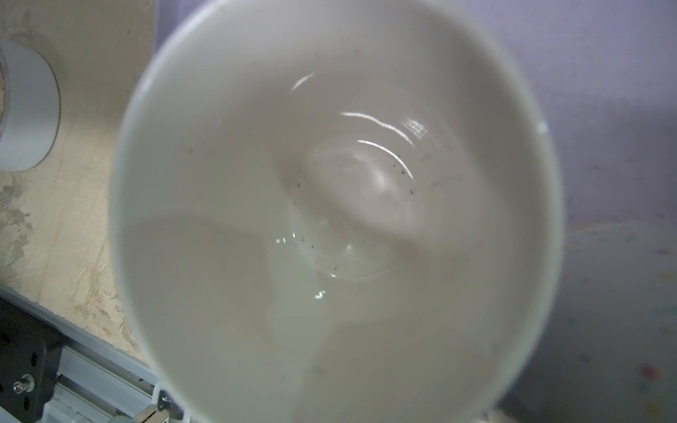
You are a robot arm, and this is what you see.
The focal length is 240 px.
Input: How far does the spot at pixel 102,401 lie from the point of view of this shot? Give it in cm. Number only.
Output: 18.1
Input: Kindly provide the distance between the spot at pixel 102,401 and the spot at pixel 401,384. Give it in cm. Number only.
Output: 24.4
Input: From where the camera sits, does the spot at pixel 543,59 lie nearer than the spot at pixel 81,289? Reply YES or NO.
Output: YES.
